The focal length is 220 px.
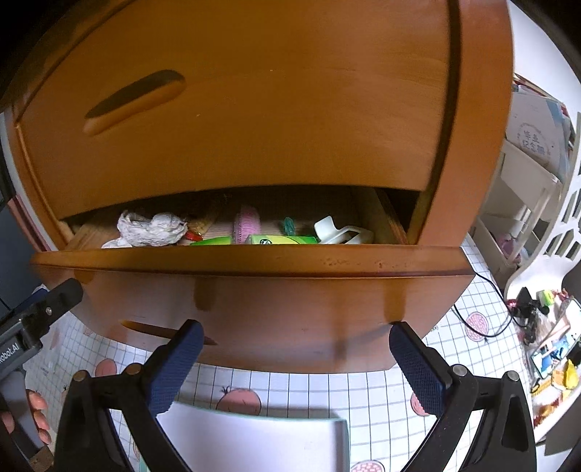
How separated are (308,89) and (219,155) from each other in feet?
0.26

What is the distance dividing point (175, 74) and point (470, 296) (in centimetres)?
60.8

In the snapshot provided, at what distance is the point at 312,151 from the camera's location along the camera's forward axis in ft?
0.44

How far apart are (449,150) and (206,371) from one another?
0.40 m

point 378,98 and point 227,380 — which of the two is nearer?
point 378,98

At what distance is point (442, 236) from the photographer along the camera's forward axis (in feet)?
0.50

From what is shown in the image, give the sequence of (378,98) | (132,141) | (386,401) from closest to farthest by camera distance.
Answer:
(378,98)
(132,141)
(386,401)

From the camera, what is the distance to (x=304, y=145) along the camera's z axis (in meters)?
0.13

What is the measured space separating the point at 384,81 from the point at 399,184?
2.83 inches

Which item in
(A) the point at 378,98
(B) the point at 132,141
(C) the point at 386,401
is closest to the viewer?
(A) the point at 378,98

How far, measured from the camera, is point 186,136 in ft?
0.45

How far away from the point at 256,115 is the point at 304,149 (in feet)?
0.13

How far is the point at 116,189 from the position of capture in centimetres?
17.6

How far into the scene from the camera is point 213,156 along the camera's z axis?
0.15m

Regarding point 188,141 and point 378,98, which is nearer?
point 378,98

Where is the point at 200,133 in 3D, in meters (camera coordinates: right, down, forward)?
(-0.064, -0.081, 0.134)

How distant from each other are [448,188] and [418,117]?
0.181ft

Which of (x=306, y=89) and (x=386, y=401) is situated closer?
(x=306, y=89)

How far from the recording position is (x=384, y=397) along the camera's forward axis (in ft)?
0.87

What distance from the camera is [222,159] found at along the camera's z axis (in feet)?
0.48

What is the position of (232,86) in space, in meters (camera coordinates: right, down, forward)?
(-0.036, -0.100, 0.109)

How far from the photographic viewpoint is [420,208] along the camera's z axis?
0.499 ft

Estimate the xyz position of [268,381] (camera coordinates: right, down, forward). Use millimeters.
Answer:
(-34, 204, 297)
